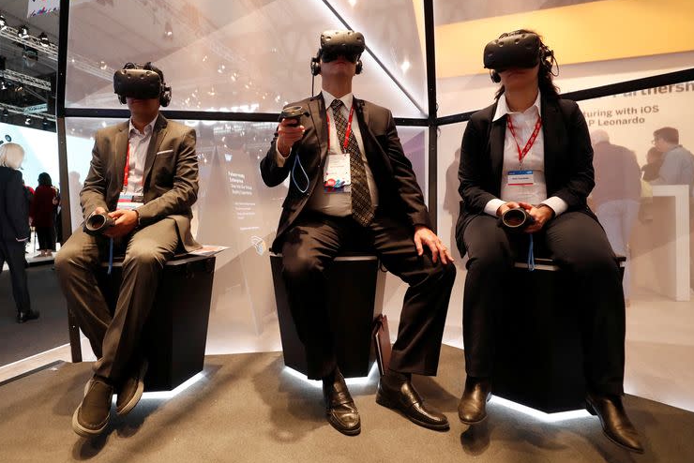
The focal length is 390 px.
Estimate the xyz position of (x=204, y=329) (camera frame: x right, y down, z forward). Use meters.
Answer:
(-0.77, 0.53, 2.12)

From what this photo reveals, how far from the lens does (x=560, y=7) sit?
7.52 ft

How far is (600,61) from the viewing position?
85.8 inches

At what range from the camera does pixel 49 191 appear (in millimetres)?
5513

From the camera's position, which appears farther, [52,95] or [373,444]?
[52,95]

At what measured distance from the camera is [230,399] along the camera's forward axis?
1.85 metres

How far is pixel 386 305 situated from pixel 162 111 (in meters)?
1.99

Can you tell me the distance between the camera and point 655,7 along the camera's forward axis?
204 cm

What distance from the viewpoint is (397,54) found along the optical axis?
2758 millimetres

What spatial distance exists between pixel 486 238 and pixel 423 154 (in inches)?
53.1

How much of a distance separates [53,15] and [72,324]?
26.5 feet

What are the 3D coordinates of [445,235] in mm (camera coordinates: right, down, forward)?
(710, 31, 2790)

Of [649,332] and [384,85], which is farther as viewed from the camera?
[384,85]

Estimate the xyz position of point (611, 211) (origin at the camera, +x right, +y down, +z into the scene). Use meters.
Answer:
(1.45, -0.11, 2.13)

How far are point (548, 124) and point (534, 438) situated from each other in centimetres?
132

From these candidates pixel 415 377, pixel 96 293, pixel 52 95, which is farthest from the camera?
pixel 52 95

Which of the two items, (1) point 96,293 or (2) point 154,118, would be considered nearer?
(1) point 96,293

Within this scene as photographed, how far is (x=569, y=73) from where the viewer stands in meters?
2.28

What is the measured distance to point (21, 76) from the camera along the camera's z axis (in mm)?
10958

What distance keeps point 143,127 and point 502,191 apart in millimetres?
1873

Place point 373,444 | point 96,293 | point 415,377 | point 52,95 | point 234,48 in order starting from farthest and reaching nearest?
1. point 52,95
2. point 234,48
3. point 415,377
4. point 96,293
5. point 373,444

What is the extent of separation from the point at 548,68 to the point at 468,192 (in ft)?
2.29

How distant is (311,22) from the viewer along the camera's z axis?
265cm
